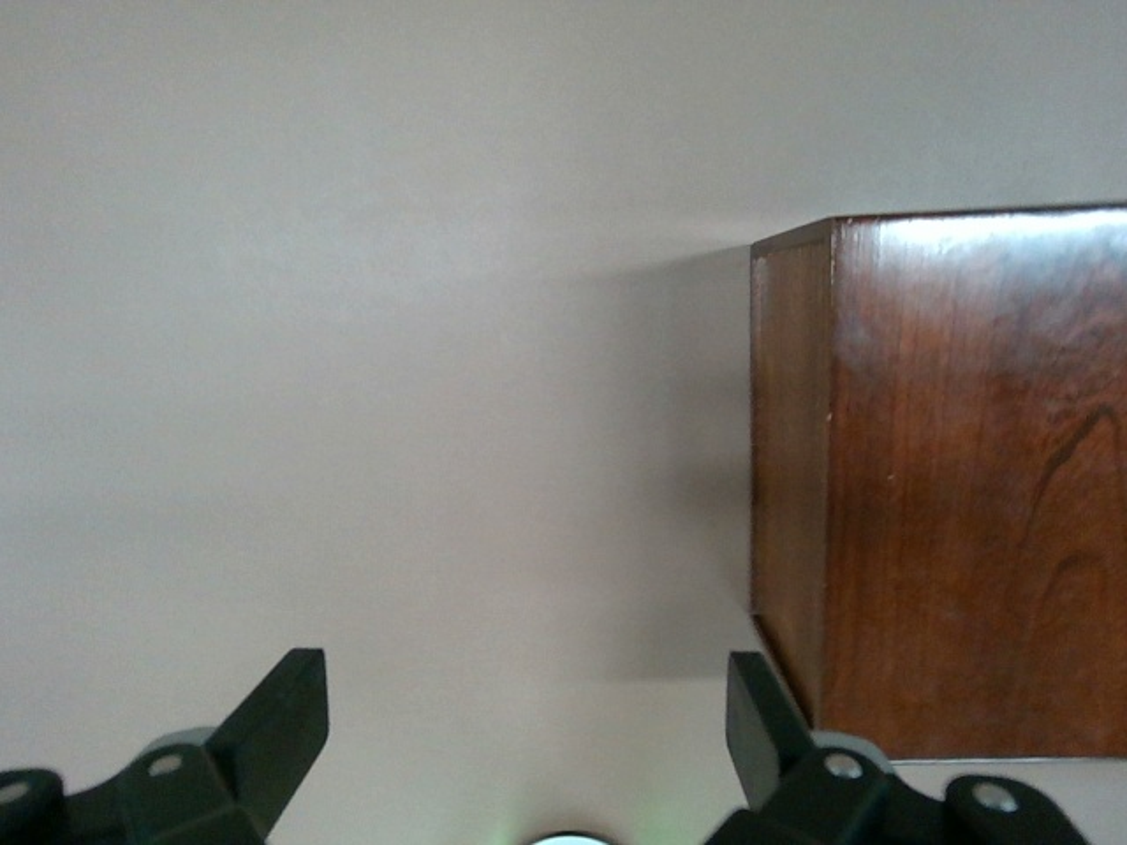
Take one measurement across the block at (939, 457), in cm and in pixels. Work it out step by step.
Real span: about 33.5 cm
Edge pixels: (939, 213), (939, 757)
Span in pixels = 757 - 213 = 544 px
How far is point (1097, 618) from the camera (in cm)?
41.3
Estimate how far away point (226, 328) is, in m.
0.617
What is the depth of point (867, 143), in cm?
56.4
